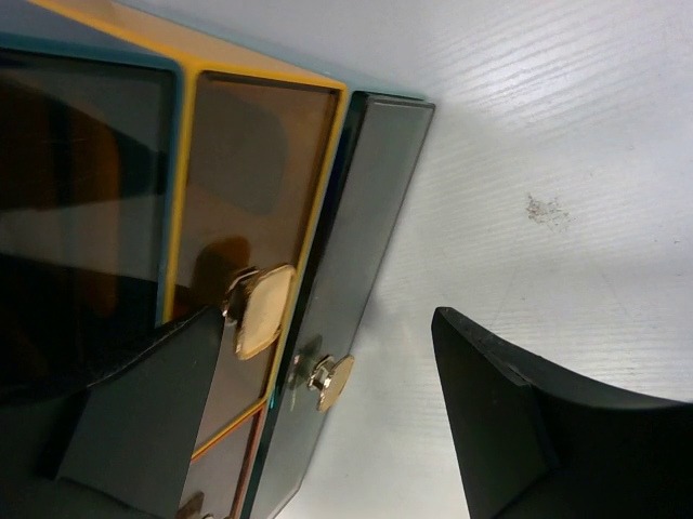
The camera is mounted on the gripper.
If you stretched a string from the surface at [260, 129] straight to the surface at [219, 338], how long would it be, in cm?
Straight line: 7.2 cm.
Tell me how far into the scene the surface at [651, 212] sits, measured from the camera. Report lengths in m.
Its depth is about 0.182 m.
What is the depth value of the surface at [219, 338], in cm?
The camera is 14.7 cm from the surface at [219, 338].
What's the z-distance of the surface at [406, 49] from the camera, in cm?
I'd say 21.9 cm.
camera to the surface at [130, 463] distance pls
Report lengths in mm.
That's 87 mm.
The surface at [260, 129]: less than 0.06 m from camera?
No.
